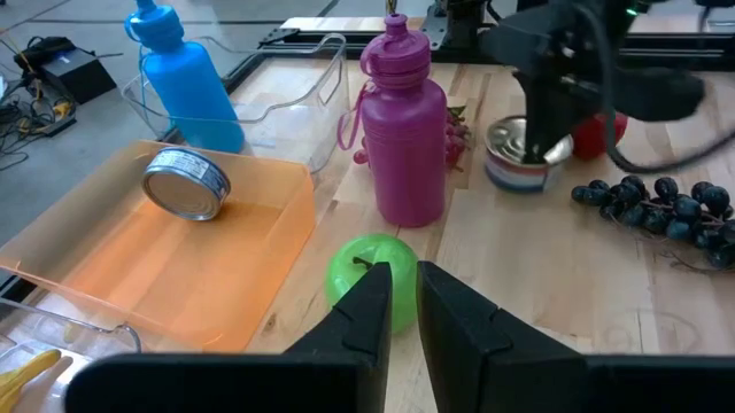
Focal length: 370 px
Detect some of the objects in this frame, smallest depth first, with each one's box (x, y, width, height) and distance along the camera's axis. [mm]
1. green apple: [325, 234, 93, 99]; 287 mm
2. purple water bottle: [355, 14, 92, 213]; 290 mm
3. black grape bunch: [571, 176, 164, 94]; 320 mm
4. clear plastic bin: [0, 298, 141, 115]; 359 mm
5. orange plastic bin: [0, 141, 315, 210]; 369 mm
6. blue water bottle: [125, 0, 120, 153]; 414 mm
7. red grape bunch: [353, 137, 16, 28]; 440 mm
8. red grape bunch: [446, 107, 23, 63]; 441 mm
9. clear plastic bin: [122, 34, 227, 139]; 498 mm
10. black power adapter: [44, 116, 33, 22]; 2376 mm

